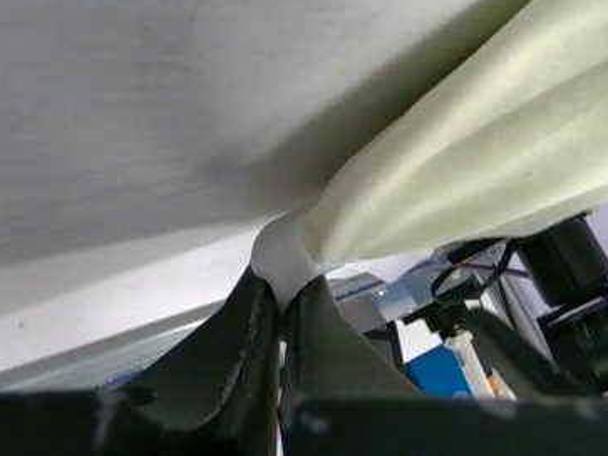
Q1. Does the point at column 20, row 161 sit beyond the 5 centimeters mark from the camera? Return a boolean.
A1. true

